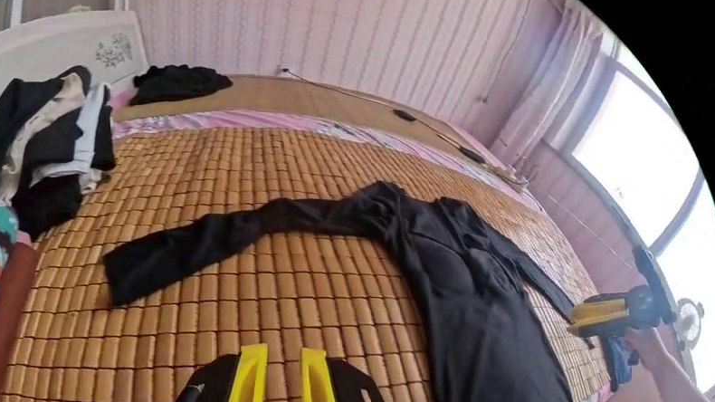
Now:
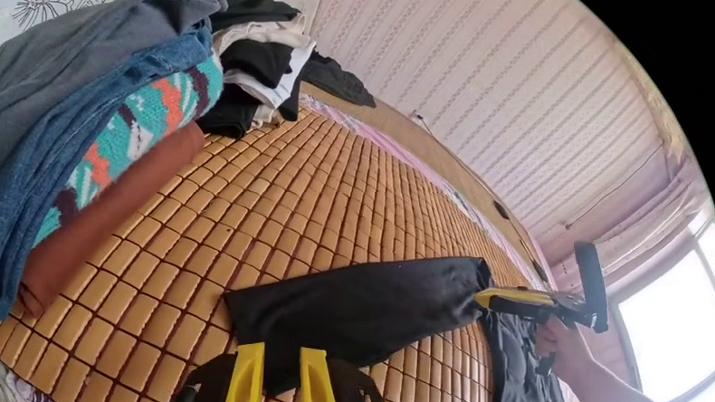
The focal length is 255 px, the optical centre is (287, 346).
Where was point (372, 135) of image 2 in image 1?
[222, 119]
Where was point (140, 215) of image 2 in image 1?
[18, 339]
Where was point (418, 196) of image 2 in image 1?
[274, 154]
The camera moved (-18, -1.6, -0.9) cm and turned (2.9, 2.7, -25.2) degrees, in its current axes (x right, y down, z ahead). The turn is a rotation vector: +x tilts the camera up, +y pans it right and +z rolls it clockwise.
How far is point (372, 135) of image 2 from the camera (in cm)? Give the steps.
Same point in image 1: (222, 119)
Lens distortion: too large to triangulate
Estimated depth ~ 58.2 cm
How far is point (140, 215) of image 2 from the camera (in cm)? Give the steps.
Same point in image 1: (18, 339)
Lens distortion: too large to triangulate
Estimated depth ~ 22.1 cm
